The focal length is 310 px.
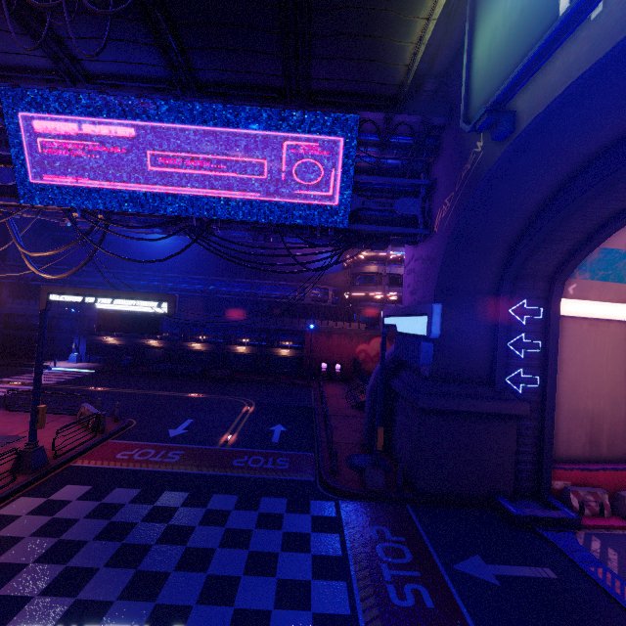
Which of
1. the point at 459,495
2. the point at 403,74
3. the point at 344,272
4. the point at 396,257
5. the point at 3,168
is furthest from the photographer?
the point at 344,272

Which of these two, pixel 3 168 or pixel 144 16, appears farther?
pixel 3 168

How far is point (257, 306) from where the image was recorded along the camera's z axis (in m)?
37.3

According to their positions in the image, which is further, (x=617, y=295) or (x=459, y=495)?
(x=617, y=295)

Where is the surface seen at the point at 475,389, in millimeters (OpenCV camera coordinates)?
(6638, 3130, 12758)

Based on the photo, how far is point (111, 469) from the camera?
13.0 meters

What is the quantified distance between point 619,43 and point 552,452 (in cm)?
1332

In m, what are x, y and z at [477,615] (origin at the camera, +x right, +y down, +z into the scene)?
(3.97, 7.28, 7.53)

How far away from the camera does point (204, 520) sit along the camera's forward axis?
1027 centimetres

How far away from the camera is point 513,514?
36.6 ft

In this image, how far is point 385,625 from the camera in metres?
7.12

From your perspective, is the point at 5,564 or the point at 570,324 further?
the point at 570,324

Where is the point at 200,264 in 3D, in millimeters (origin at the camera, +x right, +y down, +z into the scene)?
(-17043, -7304, 47219)

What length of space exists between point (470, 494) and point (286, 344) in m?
26.0

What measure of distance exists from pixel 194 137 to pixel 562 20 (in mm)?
11768

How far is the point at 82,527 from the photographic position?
9562 mm

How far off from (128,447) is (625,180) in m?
21.6

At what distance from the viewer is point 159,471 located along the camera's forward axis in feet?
43.2

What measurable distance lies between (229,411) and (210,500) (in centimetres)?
1086

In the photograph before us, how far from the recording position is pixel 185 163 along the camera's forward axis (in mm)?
12930

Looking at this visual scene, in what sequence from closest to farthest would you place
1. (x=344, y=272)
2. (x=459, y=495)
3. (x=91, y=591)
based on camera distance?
(x=91, y=591) → (x=459, y=495) → (x=344, y=272)

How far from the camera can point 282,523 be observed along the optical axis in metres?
10.4

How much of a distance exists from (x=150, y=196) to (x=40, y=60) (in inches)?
228
